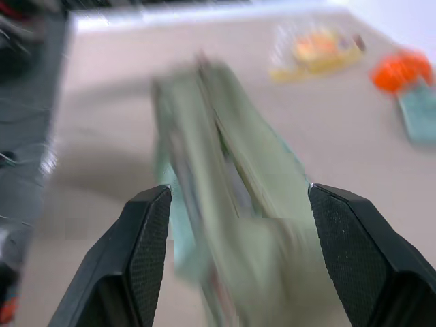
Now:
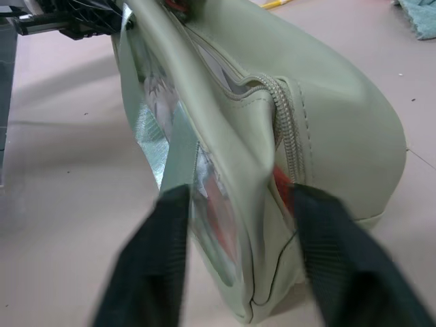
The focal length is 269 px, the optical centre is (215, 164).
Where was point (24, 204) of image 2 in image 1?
[59, 212]
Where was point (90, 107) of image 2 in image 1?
[126, 134]
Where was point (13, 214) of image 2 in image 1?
[48, 220]
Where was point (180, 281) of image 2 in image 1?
on the gripper
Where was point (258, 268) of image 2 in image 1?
out of view
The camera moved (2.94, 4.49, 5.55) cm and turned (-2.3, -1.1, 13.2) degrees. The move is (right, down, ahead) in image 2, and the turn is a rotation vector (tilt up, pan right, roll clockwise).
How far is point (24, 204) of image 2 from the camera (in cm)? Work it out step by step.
Same point in image 1: (59, 212)
Lens distortion: small
Without the rotation = (59, 212) rotated by (2.3, 1.1, -13.2) degrees = (81, 234)
Shift in x = 81 - 24 = 57 px
Pixels from centre = 81 - 215 = -134 px
Depth = (focal length * move right - pixels from centre * move ahead) / shift = (269 * 2.94 - (-134) * 5.55) / 57 = (790.86 - (-743.7)) / 57 = 1534.56 / 57 = 26.9 cm
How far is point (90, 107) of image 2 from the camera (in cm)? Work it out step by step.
Same point in image 1: (126, 134)
Lens distortion: small
Without the rotation = (126, 134) rotated by (2.3, 1.1, -13.2) degrees = (126, 144)
Shift in y = 144 - 107 = 37 px
Pixels from centre = 144 - 164 = -20 px
Depth = (focal length * move down - pixels from centre * move ahead) / shift = (269 * 4.49 - (-20) * 5.55) / 37 = (1207.81 - (-111)) / 37 = 1318.81 / 37 = 35.6 cm
